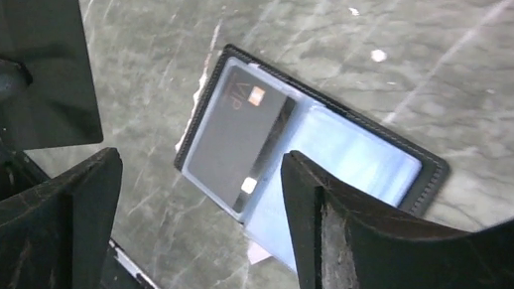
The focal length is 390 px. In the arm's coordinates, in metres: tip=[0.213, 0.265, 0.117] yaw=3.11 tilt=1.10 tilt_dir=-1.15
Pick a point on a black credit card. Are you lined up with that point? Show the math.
Black credit card: at (34, 63)
Where the gripper would land if lowered straight down: (322, 146)
Gap right in the picture ~ -0.092 m
Gap up in the picture ~ 0.042 m
Picture right, in the arm's axes = (cos(yaw), sin(yaw)) = (cos(3.11), sin(3.11)) = (-1.000, 0.032)
Picture up, in the arm's axes = (-sin(yaw), cos(yaw)) = (-0.032, -1.000)
Move = gap right * picture right + gap up * picture up = -0.092 * (-1.000, 0.032) + 0.042 * (-0.032, -1.000) = (0.091, -0.045) m
New position = tip + move = (0.213, 0.265) + (0.091, -0.045) = (0.304, 0.220) m
Distance to move = sqrt(0.091**2 + (-0.045)**2) = 0.102 m
Lined up (within 0.02 m)? 0.102 >= 0.02, so no
